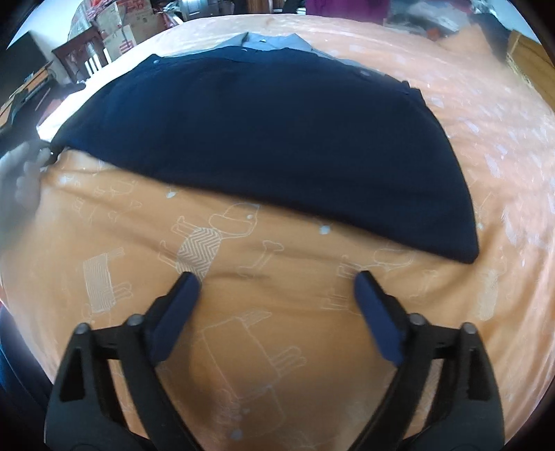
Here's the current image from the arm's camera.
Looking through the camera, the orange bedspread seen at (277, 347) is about 4.1 inches away.
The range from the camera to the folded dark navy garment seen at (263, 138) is 6.4 inches.
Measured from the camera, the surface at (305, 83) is 7.1 inches away.
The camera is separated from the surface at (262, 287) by 4.8 inches.
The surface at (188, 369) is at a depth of 3.7 inches.
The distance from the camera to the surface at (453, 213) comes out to 5.1 inches.
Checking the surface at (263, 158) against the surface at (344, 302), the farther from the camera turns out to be the surface at (263, 158).
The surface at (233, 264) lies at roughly 5.1 inches from the camera.
